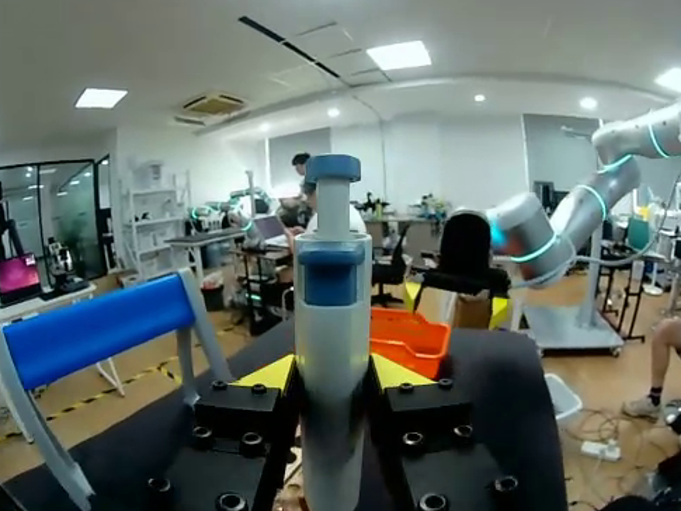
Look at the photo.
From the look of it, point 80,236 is 3.94 m from the camera.
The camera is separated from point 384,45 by 2.43 m.
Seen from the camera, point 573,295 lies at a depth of 2.66 m.
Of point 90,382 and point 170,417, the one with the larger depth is point 90,382.
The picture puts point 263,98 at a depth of 3.84 m.
